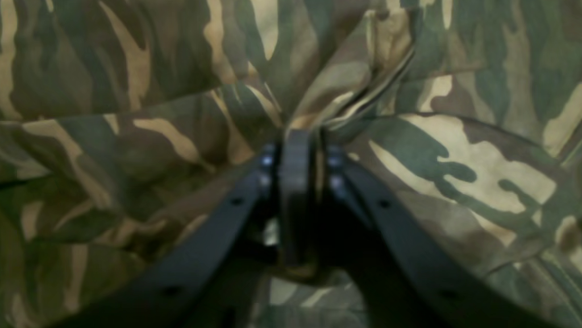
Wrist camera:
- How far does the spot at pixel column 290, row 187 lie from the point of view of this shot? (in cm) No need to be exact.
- 9 cm
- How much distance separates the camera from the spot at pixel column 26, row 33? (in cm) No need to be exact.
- 18 cm
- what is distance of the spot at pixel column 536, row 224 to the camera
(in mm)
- 157 mm
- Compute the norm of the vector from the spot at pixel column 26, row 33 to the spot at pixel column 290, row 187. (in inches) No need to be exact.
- 7 in
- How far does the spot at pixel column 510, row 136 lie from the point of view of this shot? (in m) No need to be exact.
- 0.16 m
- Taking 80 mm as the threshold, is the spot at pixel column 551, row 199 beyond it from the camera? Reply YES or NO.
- YES
